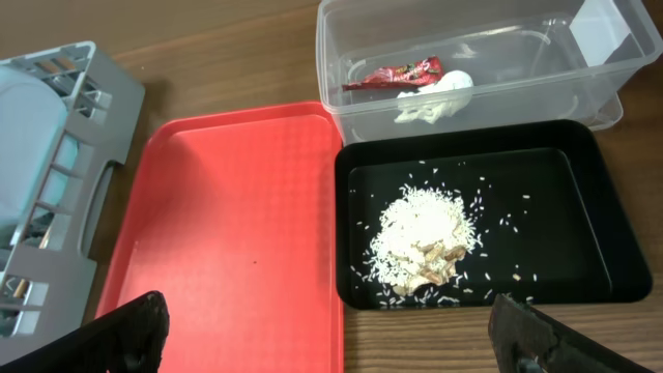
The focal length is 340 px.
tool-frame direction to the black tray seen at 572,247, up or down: down
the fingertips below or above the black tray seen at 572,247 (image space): below
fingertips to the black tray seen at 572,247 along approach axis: 8.2 in
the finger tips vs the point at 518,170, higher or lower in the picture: lower
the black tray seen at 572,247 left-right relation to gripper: right
